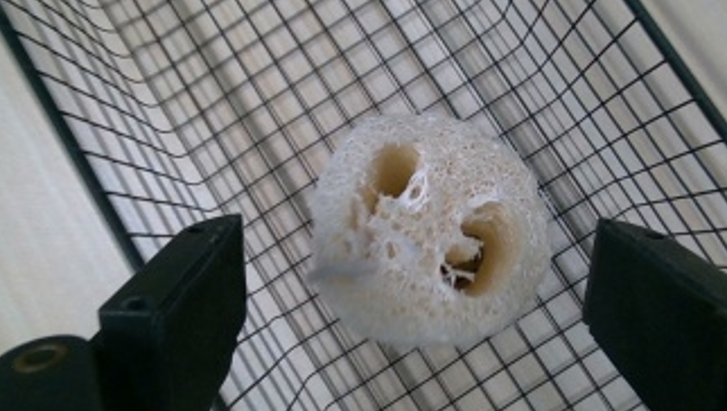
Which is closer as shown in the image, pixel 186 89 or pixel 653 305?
pixel 653 305

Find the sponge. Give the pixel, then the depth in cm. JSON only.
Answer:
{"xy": [427, 245], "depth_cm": 11.8}

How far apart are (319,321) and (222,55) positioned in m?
0.121

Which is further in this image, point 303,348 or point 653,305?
point 303,348

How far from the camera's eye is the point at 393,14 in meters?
0.209

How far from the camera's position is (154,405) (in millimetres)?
67

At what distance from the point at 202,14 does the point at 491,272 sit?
0.560ft

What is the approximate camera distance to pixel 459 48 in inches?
8.10

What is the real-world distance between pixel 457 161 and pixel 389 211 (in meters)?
0.021

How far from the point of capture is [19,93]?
217 millimetres

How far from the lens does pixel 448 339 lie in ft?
0.376

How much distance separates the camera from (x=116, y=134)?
212 mm

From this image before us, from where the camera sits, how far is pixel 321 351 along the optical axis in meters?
0.200

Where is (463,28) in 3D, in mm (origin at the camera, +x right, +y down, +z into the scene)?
(42, -75, 206)

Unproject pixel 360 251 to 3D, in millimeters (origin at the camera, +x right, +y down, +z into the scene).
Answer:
(-1, 11, 115)

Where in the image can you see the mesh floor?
(226, 82)

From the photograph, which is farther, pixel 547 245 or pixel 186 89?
pixel 186 89

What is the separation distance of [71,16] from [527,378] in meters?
0.248

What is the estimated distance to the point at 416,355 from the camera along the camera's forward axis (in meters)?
0.197
